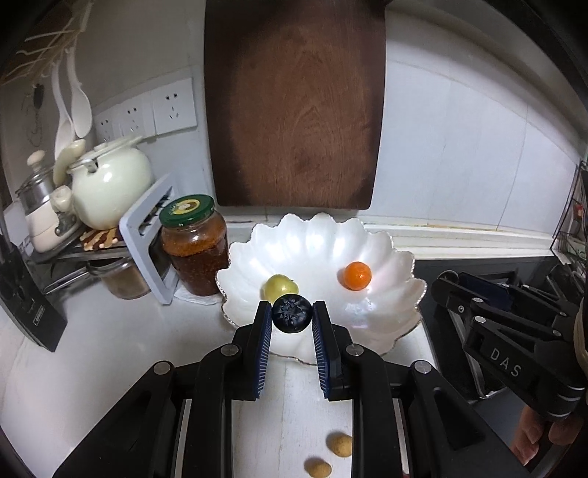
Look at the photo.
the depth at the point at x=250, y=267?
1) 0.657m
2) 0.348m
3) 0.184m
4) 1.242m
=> 2
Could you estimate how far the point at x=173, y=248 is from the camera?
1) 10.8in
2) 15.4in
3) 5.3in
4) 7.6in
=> 1
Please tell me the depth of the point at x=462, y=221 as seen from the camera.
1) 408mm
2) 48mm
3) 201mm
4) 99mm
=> 1
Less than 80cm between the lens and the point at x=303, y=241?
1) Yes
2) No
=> 1
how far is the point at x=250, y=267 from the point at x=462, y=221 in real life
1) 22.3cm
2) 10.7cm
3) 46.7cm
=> 3
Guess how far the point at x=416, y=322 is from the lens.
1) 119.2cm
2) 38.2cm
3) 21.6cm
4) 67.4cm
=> 3
